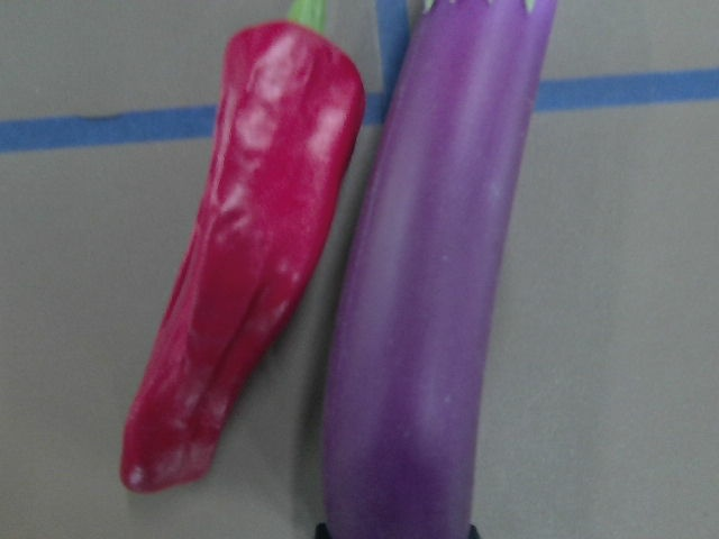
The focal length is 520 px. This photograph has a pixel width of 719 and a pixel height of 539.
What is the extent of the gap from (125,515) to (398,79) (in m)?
0.163

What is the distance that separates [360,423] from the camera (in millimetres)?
134

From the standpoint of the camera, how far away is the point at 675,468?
0.563 feet

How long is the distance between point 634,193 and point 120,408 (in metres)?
0.180

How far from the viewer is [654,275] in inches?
6.69

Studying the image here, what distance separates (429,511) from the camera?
13.3cm

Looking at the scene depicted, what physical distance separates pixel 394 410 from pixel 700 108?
13.9 cm

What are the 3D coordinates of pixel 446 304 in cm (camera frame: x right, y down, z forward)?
(2.2, 0.8, 13.4)

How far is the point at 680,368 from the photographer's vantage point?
0.171 metres

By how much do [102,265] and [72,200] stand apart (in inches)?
0.90

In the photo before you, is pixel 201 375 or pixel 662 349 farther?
pixel 662 349

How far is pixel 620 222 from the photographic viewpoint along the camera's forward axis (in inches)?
6.66

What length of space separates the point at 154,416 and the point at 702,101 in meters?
0.194

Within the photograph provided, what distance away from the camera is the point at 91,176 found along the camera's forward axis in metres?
0.166

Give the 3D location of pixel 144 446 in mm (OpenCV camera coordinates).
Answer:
(-60, 49, 146)

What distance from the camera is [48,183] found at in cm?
16.6

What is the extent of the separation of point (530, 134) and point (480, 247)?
0.178ft

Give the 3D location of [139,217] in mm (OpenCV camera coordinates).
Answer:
(-70, -17, 167)

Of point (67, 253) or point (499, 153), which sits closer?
point (499, 153)

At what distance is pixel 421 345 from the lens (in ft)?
0.432
